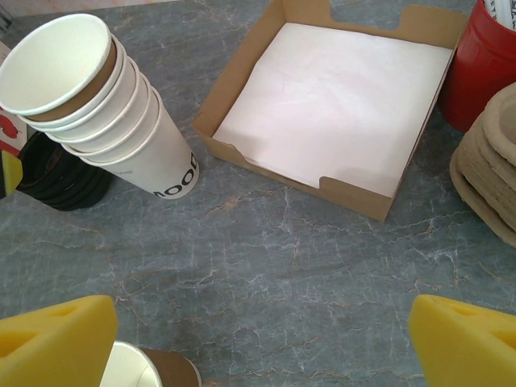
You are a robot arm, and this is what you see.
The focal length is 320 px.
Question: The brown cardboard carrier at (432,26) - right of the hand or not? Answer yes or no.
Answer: yes

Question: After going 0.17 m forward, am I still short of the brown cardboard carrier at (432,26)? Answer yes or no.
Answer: yes

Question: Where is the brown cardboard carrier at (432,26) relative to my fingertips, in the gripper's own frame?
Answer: 0.177 m to the right, 0.084 m up and 0.296 m forward

